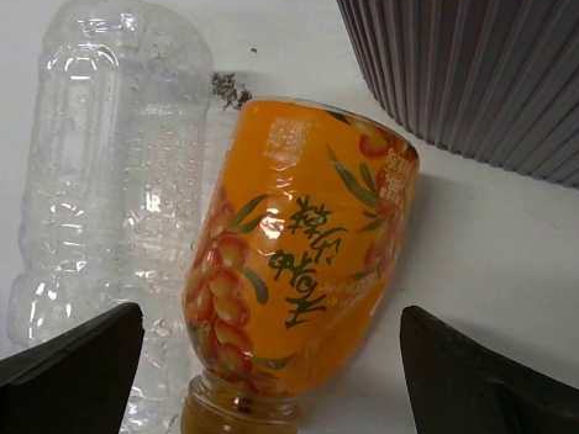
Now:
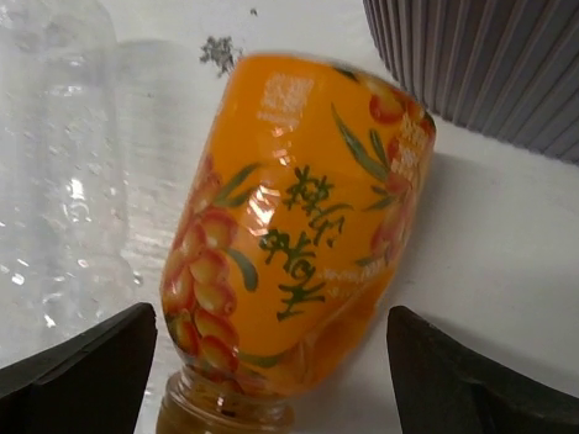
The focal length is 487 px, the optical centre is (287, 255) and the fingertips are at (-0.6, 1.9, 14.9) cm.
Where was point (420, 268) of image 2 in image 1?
[411, 277]
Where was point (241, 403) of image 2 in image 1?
[255, 401]
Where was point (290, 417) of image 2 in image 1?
[299, 412]
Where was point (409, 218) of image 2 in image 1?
[398, 235]
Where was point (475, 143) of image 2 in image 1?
[456, 164]
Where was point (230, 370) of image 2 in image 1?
[245, 372]
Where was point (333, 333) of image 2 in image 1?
[334, 338]
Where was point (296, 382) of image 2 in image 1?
[303, 382]
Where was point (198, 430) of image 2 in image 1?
[218, 425]
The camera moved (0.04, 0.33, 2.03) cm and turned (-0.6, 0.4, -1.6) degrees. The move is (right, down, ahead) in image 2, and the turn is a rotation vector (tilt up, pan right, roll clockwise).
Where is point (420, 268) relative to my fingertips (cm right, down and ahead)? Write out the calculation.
Same point in image 1: (411, 277)
Lens distortion: small
Corrected for the turn = (411, 277) rotated by (0.6, -0.4, 1.6) degrees = (407, 275)
Shift in x = 407 - 420 = -13 px
Pixels from centre = 407 - 287 = 120 px
Depth = (focal length * move right - pixels from centre * move ahead) / shift = (487 * 0.04 - 120 * 2.03) / (-13) = (19.48 - 243.6) / (-13) = -224.12 / (-13) = 17.2 cm
Right of the camera = (x - centre x) * depth / focal length = (420 - 287) * 17.2 / 487 = 4.7 cm
Down from the camera = (y - centre y) * depth / focal length = (268 - 255) * 17.2 / 487 = 0.5 cm
Offset = (right, down, depth) - fingertips = (4.7, 0.5, 17.2) - (-0.6, 1.9, 14.9) = (5.3, -1.4, 2.3) cm
Between the fingers? no
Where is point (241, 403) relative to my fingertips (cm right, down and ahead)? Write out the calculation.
Same point in image 1: (255, 401)
Lens distortion: small
Corrected for the turn = (255, 401) rotated by (0.6, -0.4, 1.6) degrees = (248, 395)
Shift in y = 395 - 403 = -8 px, too small to triangulate
Estimated depth: about 13.5 cm
Right of the camera = (x - centre x) * depth / focal length = (241 - 287) * 13.5 / 487 = -1.3 cm
Down from the camera = (y - centre y) * depth / focal length = (403 - 255) * 13.5 / 487 = 4.1 cm
Offset = (right, down, depth) - fingertips = (-1.3, 4.1, 13.5) - (-0.6, 1.9, 14.9) = (-0.7, 2.2, -1.4) cm
Between the fingers? maybe
